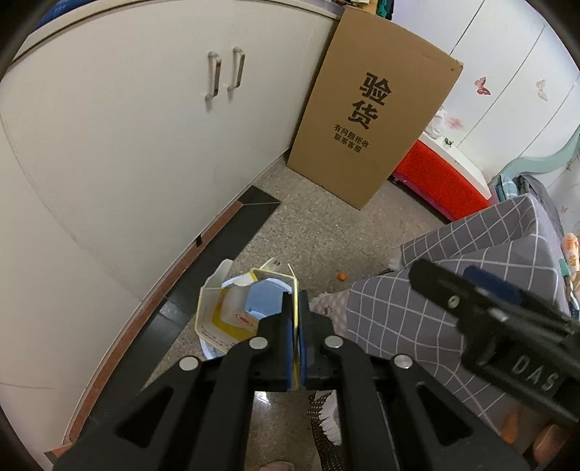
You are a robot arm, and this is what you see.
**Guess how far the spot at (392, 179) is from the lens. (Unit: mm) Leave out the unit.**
1272

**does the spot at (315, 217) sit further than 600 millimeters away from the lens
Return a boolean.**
true

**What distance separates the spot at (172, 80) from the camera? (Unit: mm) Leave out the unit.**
246

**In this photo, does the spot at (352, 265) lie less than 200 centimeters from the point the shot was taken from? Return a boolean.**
true

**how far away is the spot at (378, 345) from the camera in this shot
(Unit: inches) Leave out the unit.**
12.2

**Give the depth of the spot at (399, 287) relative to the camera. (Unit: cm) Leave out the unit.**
28.7

